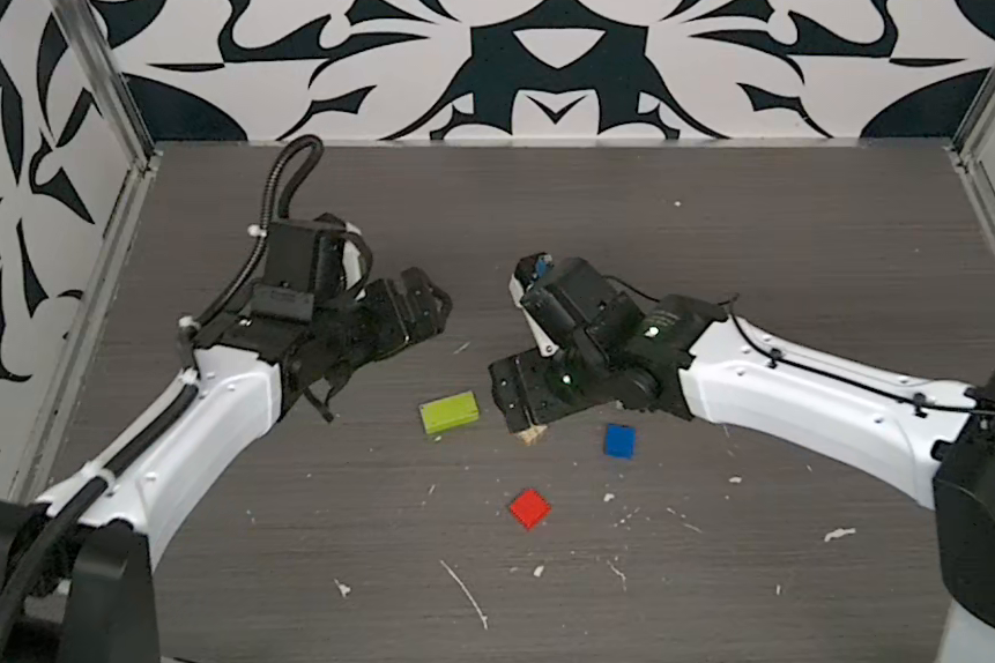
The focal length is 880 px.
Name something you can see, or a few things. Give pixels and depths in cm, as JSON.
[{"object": "dark blue cube block", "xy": [624, 441], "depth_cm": 94.9}, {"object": "aluminium corner frame post", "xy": [111, 73], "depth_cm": 116.8}, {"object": "small red cube block", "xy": [529, 508], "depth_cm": 89.6}]
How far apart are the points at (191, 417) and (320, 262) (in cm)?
19.1
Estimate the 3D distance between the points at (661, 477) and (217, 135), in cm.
79.7
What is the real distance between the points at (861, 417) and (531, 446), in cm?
48.1
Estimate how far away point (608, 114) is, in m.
1.251
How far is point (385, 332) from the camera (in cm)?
79.0
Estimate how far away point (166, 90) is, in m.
1.206
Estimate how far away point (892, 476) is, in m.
0.518
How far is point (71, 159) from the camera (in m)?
1.084
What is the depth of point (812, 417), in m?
0.543
